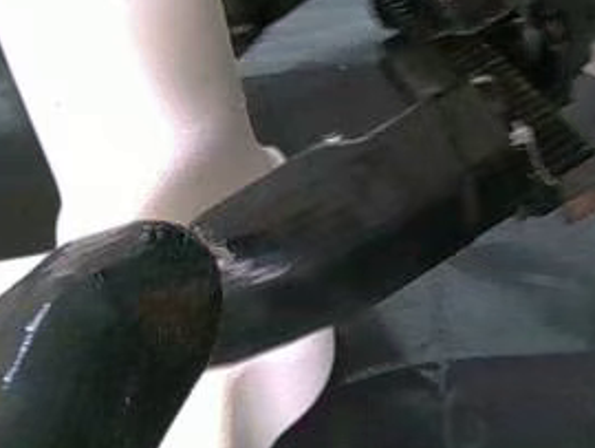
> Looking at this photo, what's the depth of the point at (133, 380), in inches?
3.1 in from the camera.
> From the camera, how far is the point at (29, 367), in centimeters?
Looks like 6.8 cm.
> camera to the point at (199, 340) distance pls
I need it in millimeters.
Close to 96 mm.
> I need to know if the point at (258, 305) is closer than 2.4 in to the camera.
No
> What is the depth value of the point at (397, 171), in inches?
Roughly 5.4 in from the viewpoint.
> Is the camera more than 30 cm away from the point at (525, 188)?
No
